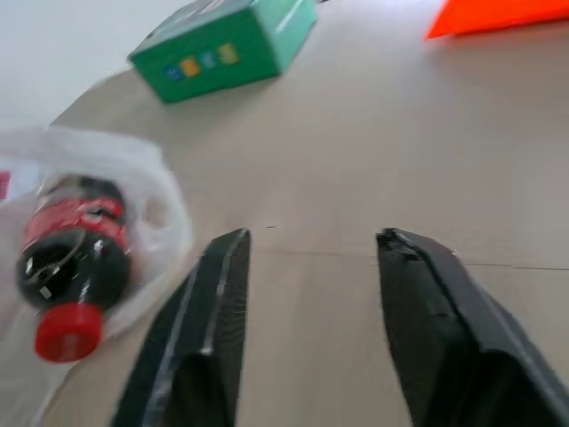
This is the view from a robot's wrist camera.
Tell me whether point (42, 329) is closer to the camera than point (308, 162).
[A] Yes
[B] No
[A]
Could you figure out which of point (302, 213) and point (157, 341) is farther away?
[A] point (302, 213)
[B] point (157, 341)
[A]
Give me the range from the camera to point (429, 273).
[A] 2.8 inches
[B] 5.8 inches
[A]
